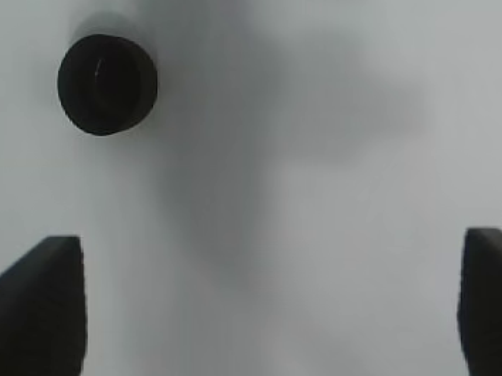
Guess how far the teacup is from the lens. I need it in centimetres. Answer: I'd estimate 31.7 centimetres.
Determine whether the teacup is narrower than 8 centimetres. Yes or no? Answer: yes
